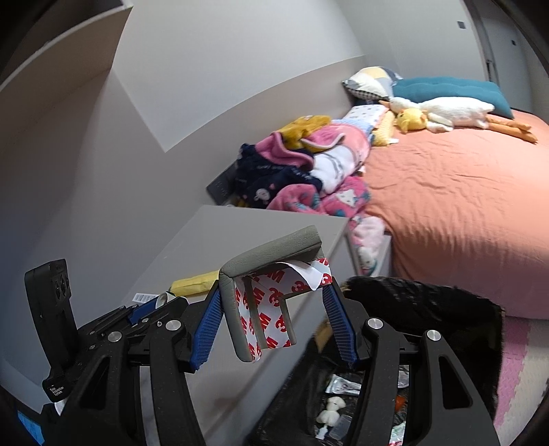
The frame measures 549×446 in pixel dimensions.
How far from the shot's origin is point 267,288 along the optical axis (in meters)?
0.113

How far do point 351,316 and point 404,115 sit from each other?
1345 mm

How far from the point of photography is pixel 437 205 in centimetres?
57.7

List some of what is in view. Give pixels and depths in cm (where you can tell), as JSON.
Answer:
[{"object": "bed", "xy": [456, 213]}, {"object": "grey foam corner guard", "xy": [268, 261], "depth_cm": 10.2}, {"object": "black trash bag", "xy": [422, 309], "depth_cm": 27.5}]

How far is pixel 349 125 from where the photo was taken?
0.841 m

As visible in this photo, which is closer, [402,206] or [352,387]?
[352,387]

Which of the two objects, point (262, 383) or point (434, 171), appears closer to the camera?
point (262, 383)

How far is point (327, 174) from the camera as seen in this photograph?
26.07 inches

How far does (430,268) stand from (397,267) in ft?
0.451

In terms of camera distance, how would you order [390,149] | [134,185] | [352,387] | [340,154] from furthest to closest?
1. [390,149]
2. [340,154]
3. [134,185]
4. [352,387]

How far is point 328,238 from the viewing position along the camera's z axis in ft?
1.080

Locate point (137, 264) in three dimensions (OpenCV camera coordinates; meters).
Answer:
(-0.412, 0.102, 0.527)

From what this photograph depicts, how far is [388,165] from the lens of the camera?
0.836m

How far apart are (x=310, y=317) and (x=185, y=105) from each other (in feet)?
2.257

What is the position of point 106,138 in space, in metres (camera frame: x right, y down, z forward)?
(-0.460, -0.253, 0.396)

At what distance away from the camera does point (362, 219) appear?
2.167 feet

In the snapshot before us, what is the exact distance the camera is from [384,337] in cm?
6.1

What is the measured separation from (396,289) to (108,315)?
1.403ft
